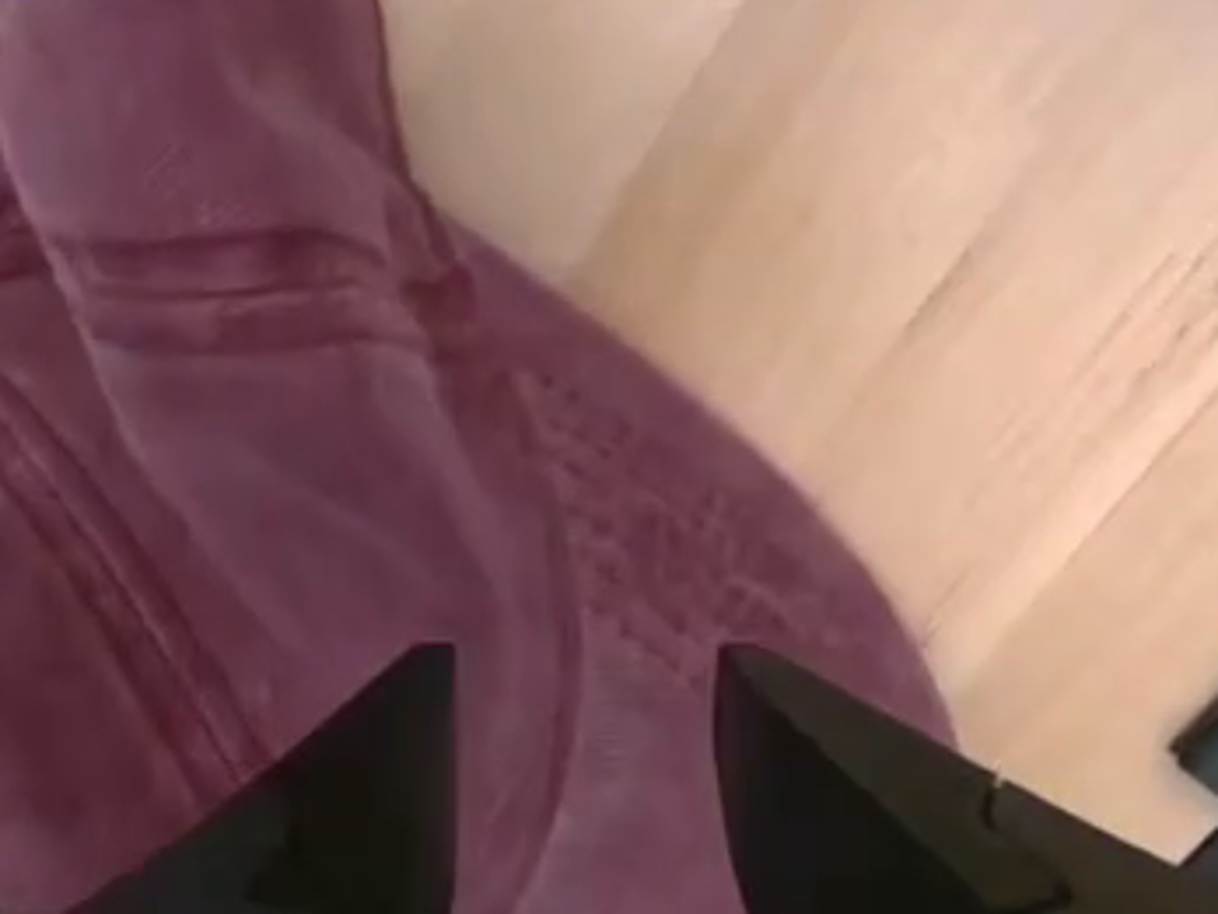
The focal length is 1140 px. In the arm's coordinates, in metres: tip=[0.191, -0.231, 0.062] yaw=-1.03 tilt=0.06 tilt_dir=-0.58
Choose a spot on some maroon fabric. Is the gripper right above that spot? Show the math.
Maroon fabric: pixel (141, 428)
Where the gripper would land: (541, 526)
Error right in the image ≈ -0.053 m
Error up in the image ≈ 0.017 m
Image right, in the arm's axes = (cos(yaw), sin(yaw)) = (cos(-1.03), sin(-1.03)) = (0.515, -0.857)
Image up, in the arm's axes = (-sin(yaw), cos(yaw)) = (0.857, 0.515)
Move = error right × image right + error up × image up = -0.053 × (0.515, -0.857) + 0.017 × (0.857, 0.515) = (-0.013, 0.054) m
Goal = tip + move = (0.191, -0.231) + (-0.013, 0.054) = (0.178, -0.177) m
Length of the move = √((-0.013)² + 0.054²) = 0.056 m
Lined up (within 0.02 m)? 0.056 ≥ 0.02, so no
